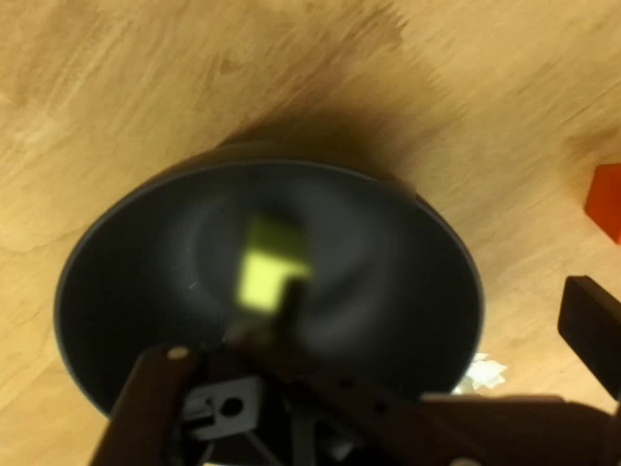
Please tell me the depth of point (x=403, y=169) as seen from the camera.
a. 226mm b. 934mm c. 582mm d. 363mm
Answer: a
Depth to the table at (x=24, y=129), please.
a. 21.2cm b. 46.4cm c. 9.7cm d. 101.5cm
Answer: a
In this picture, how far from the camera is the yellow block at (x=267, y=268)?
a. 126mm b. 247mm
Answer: b
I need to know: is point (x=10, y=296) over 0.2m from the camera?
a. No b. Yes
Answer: b
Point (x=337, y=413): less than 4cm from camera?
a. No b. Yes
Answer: a
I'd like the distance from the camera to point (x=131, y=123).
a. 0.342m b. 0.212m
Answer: b
